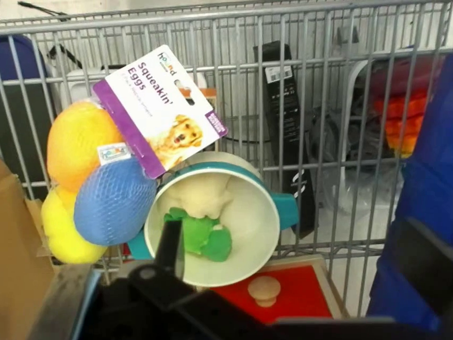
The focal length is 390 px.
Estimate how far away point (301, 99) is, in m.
0.832
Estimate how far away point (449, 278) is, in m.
0.126
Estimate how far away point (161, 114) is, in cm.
32.5
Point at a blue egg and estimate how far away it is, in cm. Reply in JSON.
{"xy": [115, 197], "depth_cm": 30.5}
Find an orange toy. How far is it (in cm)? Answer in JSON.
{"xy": [84, 129], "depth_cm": 31.6}
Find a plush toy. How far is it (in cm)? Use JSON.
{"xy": [70, 248], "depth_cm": 35.3}
